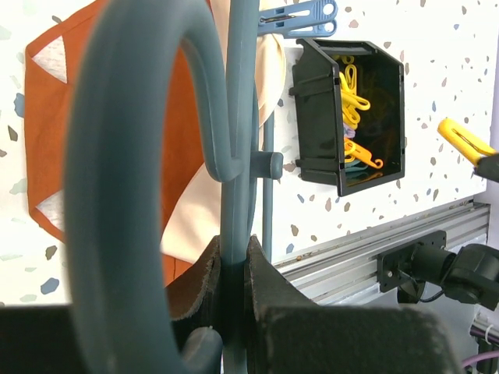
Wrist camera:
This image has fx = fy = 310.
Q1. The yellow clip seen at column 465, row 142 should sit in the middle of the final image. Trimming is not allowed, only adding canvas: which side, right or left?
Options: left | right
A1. right

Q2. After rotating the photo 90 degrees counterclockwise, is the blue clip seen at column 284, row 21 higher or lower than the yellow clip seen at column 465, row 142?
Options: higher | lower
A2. lower

